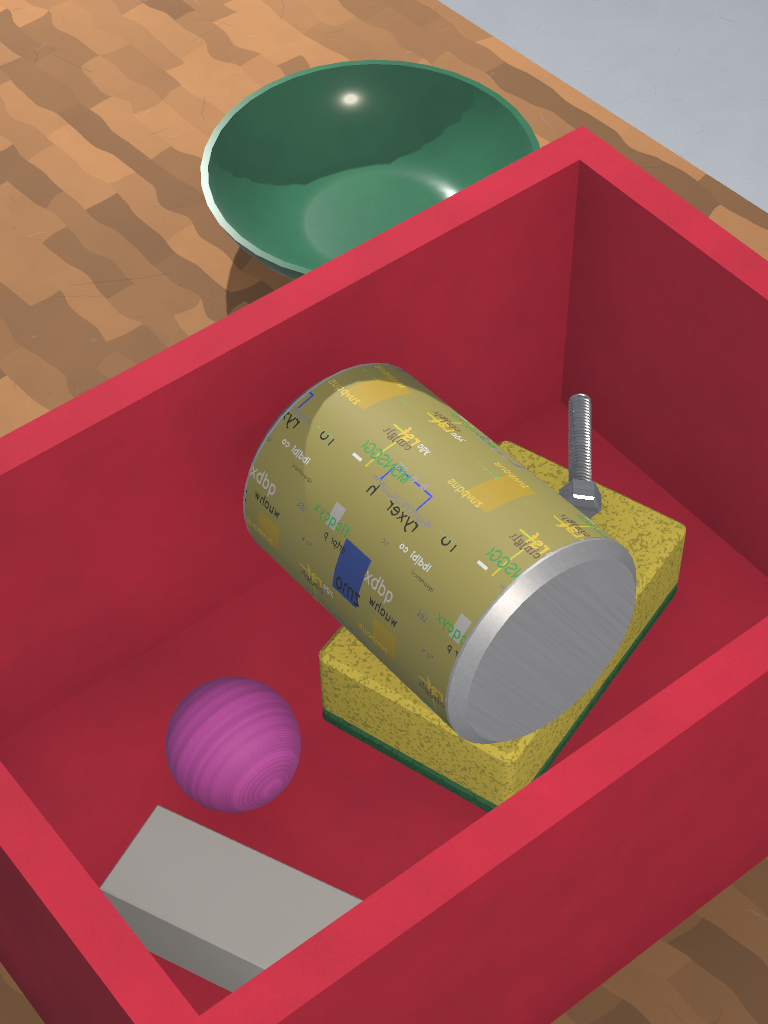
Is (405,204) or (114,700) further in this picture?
(405,204)

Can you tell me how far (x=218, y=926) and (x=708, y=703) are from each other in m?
0.16

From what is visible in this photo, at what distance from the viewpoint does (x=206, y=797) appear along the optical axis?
0.60 m

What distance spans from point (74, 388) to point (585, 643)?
26.2 cm

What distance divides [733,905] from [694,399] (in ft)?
0.56

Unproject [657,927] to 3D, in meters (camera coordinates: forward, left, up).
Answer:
(0.585, -0.083, -0.125)

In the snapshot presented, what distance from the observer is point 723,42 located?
192.6cm

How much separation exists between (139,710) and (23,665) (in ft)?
0.15

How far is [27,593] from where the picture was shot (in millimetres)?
602

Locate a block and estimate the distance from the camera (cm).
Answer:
(216, 900), 57.0 cm

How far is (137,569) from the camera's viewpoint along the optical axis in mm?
631

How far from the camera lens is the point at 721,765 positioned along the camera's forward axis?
534 millimetres

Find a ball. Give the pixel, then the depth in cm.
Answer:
(233, 744), 59.2 cm

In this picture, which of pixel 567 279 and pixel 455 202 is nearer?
pixel 455 202

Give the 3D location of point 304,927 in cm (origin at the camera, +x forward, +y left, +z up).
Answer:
(56.4, 2.3, -12.1)

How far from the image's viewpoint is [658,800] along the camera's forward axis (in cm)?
51.9

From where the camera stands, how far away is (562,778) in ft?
1.61

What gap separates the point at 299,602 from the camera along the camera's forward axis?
2.219ft

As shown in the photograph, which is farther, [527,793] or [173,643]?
[173,643]
